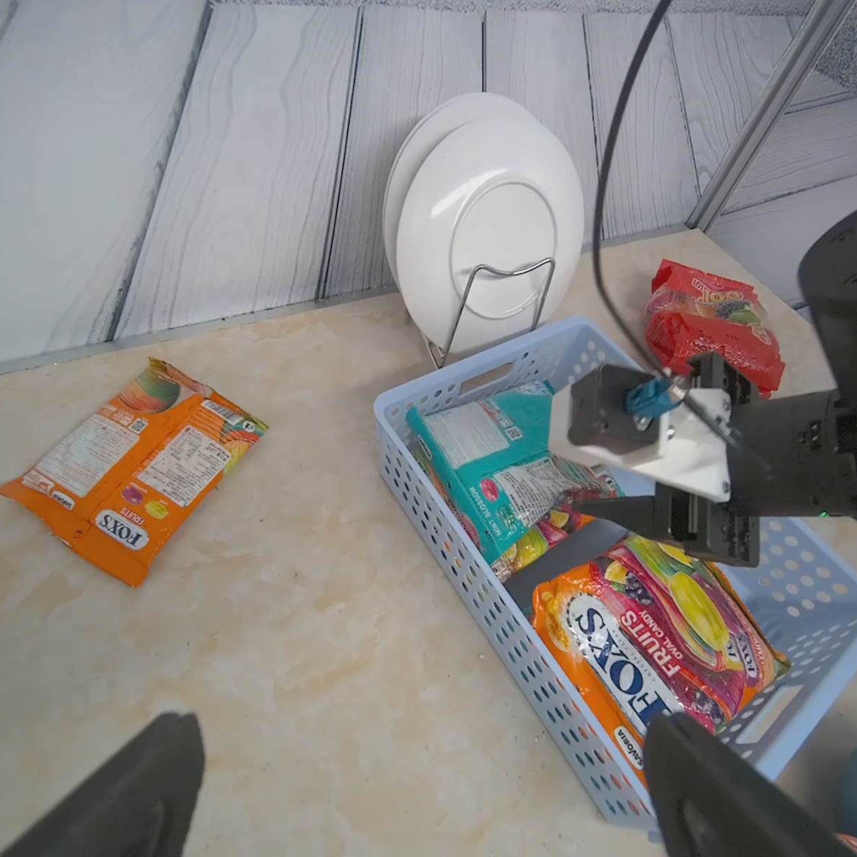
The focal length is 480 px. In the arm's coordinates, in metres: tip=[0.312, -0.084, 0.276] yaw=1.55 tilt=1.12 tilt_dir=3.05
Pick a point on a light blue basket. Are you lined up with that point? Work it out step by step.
Light blue basket: pixel (440, 517)
Where the gripper would land if it went straight down: (352, 800)
Gap right in the picture ≈ 0.053 m
Gap up in the picture ≈ 0.158 m
Picture right, in the arm's axes = (cos(yaw), sin(yaw)) = (cos(1.55), sin(1.55)) = (0.021, 1.000)
Picture up, in the arm's axes = (-sin(yaw), cos(yaw)) = (-1.000, 0.021)
Move = gap right · picture right + gap up · picture up = 0.053 · (0.021, 1.000) + 0.158 · (-1.000, 0.021) = (-0.157, 0.056) m
Goal = tip + move = (0.312, -0.084) + (-0.157, 0.056) = (0.155, -0.028) m
Distance to move = √((-0.157)² + 0.056²) = 0.167 m
Lined up (within 0.02 m)? 0.167 ≥ 0.02, so no
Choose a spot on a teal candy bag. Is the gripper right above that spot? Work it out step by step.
Teal candy bag: pixel (484, 453)
Where the gripper would land if it went straight down: (352, 800)
Gap right in the picture ≈ 0.090 m
Gap up in the picture ≈ 0.212 m
Picture right, in the arm's axes = (cos(yaw), sin(yaw)) = (cos(1.55), sin(1.55)) = (0.021, 1.000)
Picture up, in the arm's axes = (-sin(yaw), cos(yaw)) = (-1.000, 0.021)
Move = gap right · picture right + gap up · picture up = 0.090 · (0.021, 1.000) + 0.212 · (-1.000, 0.021) = (-0.210, 0.094) m
Goal = tip + move = (0.312, -0.084) + (-0.210, 0.094) = (0.102, 0.010) m
Distance to move = √((-0.210)² + 0.094²) = 0.230 m
Lined up (within 0.02 m)? 0.230 ≥ 0.02, so no
